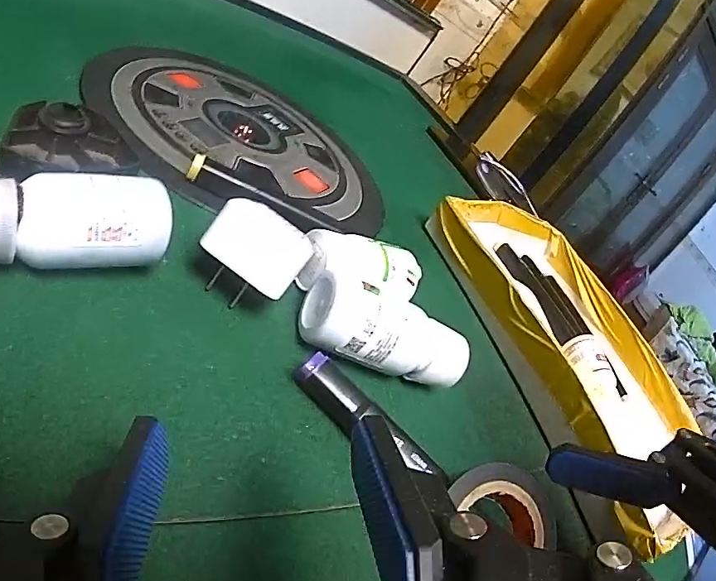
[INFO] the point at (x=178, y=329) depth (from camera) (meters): 0.18
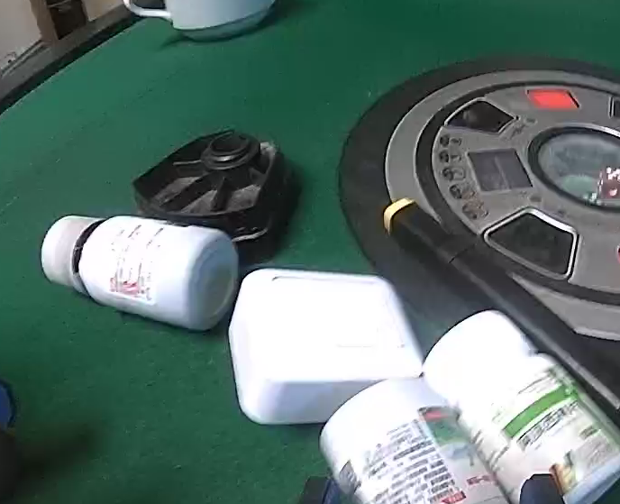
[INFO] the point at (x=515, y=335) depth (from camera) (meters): 0.14
